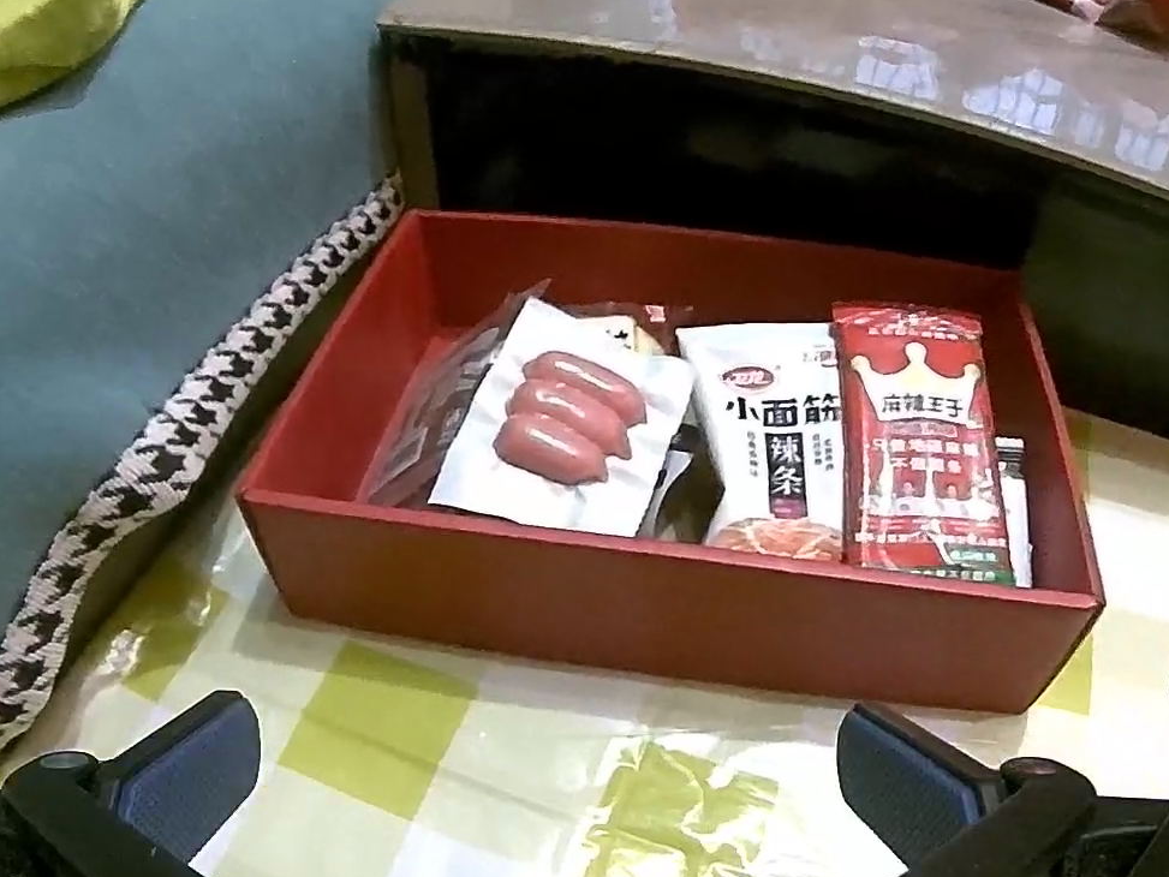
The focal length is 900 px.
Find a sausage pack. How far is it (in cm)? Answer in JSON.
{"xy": [572, 419], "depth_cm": 30.4}
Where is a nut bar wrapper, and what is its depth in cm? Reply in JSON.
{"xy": [919, 441], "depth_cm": 30.5}
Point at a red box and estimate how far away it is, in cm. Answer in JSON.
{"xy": [833, 631], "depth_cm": 27.5}
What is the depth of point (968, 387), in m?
0.312
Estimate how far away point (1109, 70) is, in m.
0.363
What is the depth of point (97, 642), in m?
0.325
